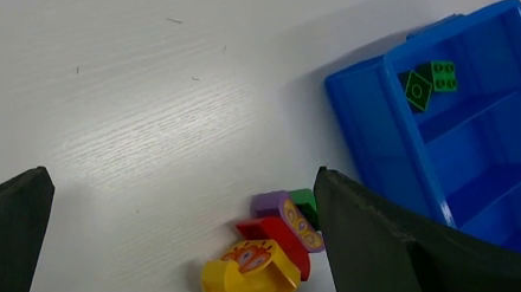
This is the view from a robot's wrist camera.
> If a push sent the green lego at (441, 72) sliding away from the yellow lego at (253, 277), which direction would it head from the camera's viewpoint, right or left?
right
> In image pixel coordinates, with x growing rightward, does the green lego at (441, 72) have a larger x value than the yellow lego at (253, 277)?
yes
